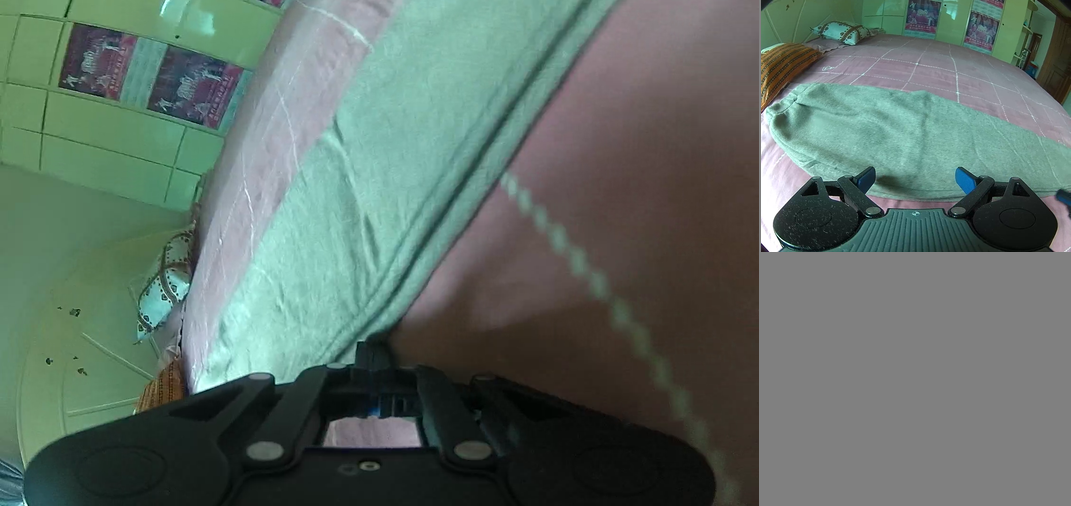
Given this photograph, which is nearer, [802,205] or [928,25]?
[802,205]

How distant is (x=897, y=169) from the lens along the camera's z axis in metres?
0.186

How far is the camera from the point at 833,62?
0.465 meters

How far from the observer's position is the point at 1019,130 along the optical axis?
0.288 metres

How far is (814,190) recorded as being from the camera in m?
0.076

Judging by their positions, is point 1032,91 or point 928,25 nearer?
point 1032,91

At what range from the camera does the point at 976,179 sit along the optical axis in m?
0.102

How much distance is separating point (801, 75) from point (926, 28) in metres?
1.538

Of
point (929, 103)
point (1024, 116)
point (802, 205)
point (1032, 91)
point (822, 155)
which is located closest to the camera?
point (802, 205)

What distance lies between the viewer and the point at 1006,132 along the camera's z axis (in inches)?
10.75

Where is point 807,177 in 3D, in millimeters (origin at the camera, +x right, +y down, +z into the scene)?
(-153, 59, 156)

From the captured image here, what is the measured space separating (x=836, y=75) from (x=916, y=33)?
4.880 feet

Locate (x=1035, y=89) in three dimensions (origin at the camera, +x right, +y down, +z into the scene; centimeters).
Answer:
(71.0, -27.1, 61.6)

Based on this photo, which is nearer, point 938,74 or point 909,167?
point 909,167

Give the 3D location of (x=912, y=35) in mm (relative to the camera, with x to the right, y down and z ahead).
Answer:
(-38, -1202, 1465)

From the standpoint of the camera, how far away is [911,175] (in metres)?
0.183

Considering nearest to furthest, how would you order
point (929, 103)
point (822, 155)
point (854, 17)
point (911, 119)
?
point (822, 155) < point (911, 119) < point (929, 103) < point (854, 17)

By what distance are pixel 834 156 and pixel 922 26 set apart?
177.9 cm

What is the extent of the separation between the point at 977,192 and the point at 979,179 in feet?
0.088

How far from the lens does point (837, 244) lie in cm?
3.6

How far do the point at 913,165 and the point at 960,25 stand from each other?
179.4cm

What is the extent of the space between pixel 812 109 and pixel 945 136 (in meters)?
0.257

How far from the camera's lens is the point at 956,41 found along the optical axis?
1.444m
